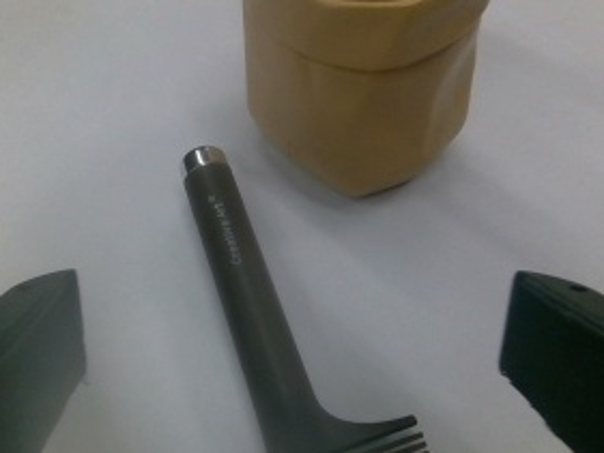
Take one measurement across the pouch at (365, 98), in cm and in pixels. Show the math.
Real size ≈ 7.9 cm
Edge pixels: (248, 98), (469, 98)
Apparent size = 469 - 248 = 221 px
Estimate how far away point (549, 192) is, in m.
0.176
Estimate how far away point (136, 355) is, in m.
0.161
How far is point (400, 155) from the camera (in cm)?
16.1
